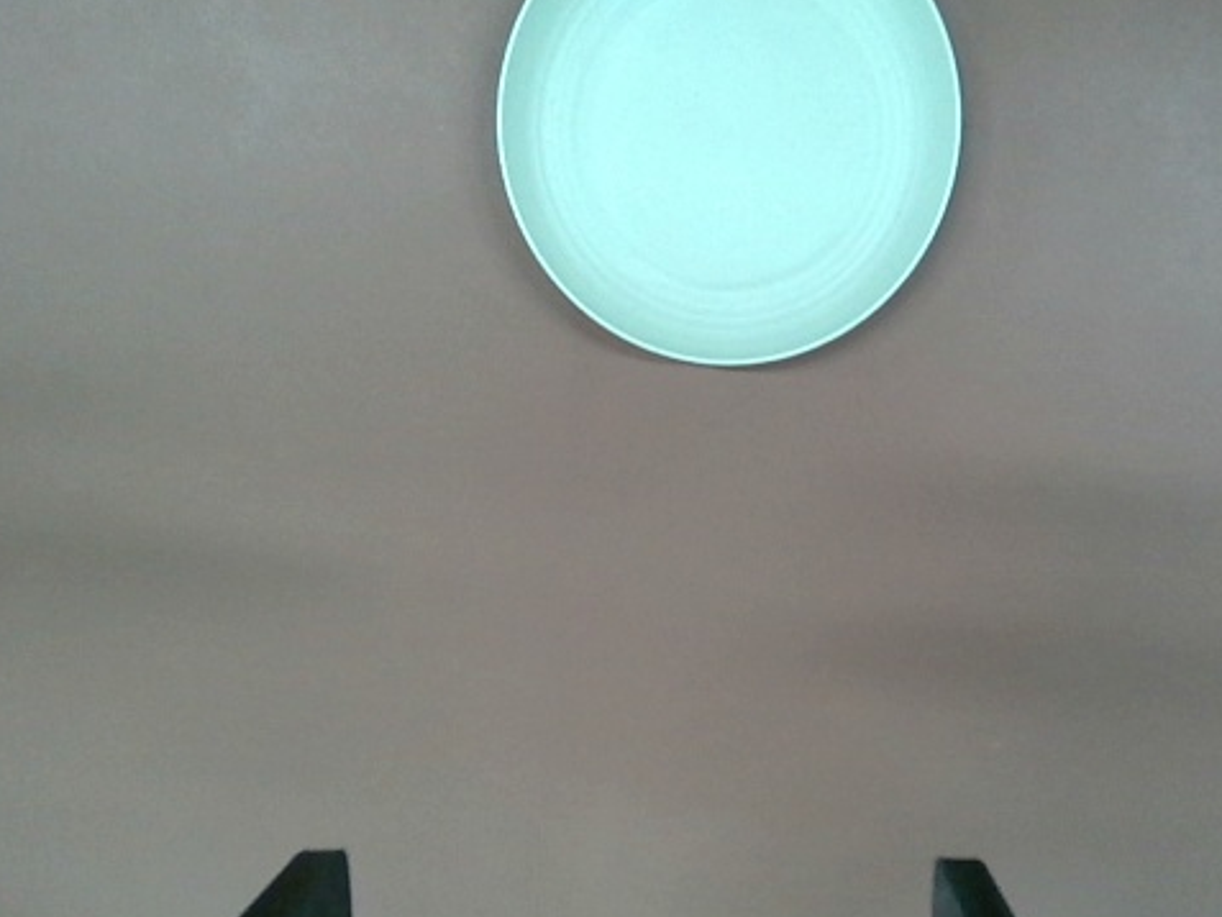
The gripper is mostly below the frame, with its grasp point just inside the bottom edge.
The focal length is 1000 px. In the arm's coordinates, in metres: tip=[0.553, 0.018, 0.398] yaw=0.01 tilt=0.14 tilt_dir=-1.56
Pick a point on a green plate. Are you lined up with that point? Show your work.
Green plate: pixel (728, 80)
Spot straight below the gripper: (688, 444)
Gap right in the image ≈ 0.024 m
Gap up in the image ≈ 0.186 m
Image right, in the arm's axes = (cos(yaw), sin(yaw)) = (cos(0.01), sin(0.01)) = (1.000, 0.010)
Image up, in the arm's axes = (-sin(yaw), cos(yaw)) = (-0.010, 1.000)
Move = gap right × image right + gap up × image up = 0.024 × (1.000, 0.010) + 0.186 × (-0.010, 1.000) = (0.022, 0.186) m
New position = tip + move = (0.553, 0.018) + (0.022, 0.186) = (0.575, 0.204) m
Length of the move = √(0.022² + 0.186²) = 0.187 m
Lined up (within 0.02 m)? 0.187 ≥ 0.02, so no
